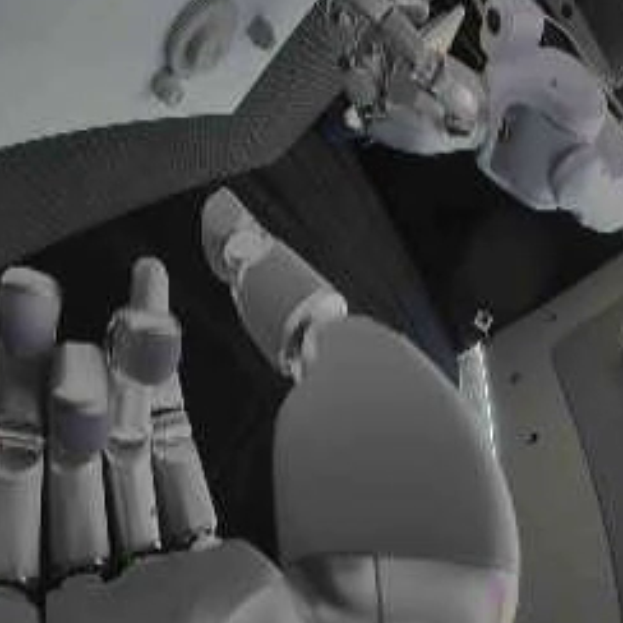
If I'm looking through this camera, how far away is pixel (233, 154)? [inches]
19.7in.
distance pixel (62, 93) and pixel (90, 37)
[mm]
34mm.
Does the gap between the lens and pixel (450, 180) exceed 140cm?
Yep.
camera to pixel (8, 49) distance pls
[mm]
98mm.
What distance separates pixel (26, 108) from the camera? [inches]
5.2in.
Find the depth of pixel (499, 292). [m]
2.922m.
